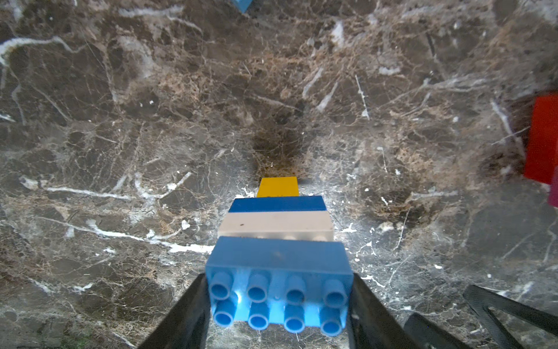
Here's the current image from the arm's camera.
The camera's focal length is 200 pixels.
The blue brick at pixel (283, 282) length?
~6.0 cm.
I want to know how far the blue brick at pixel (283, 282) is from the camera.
~8.2 cm.
